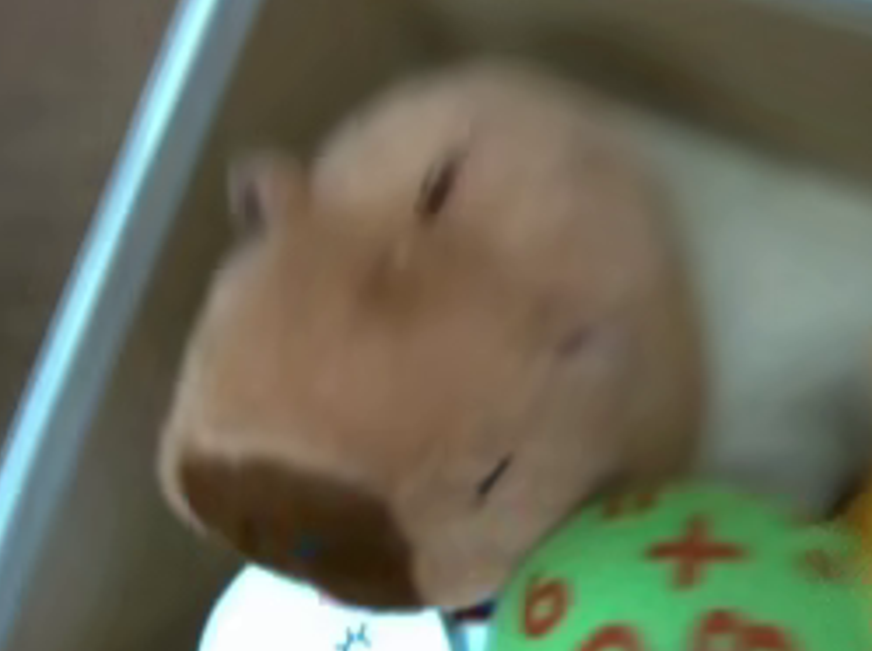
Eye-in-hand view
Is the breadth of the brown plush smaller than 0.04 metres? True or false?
false
